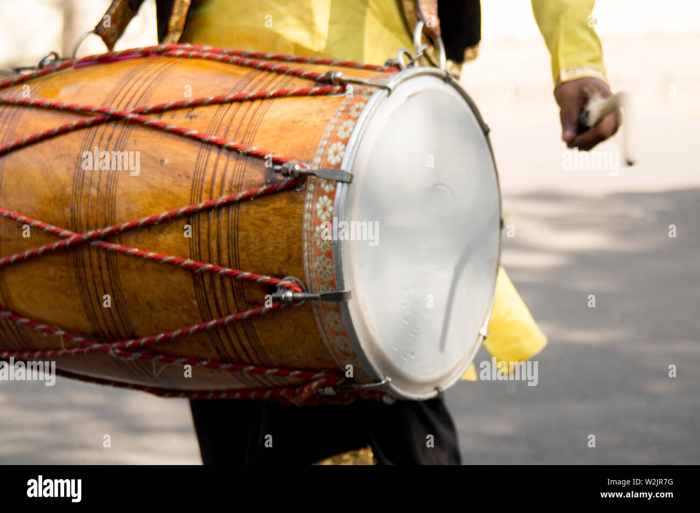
[INFO] the white drum head located at 420,233 span: 0.35 metres
[INFO] physical length of the metal ring located at 434,43: 0.06 metres
